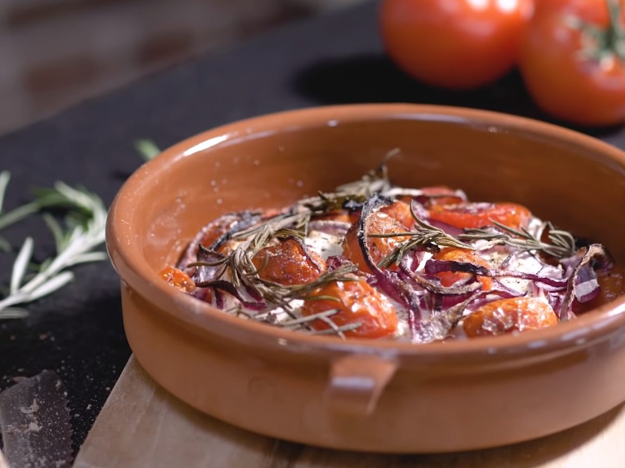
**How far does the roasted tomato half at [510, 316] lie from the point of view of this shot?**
The depth is 37.3 centimeters.

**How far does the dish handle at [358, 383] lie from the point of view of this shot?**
The depth is 32.8 centimeters.

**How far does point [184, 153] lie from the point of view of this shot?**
The depth is 45.6 centimeters.

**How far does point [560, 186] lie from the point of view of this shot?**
The depth is 46.9 centimeters.

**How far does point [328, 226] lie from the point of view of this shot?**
The depth is 43.8 centimeters.

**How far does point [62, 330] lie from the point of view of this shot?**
The depth is 46.3 centimeters.

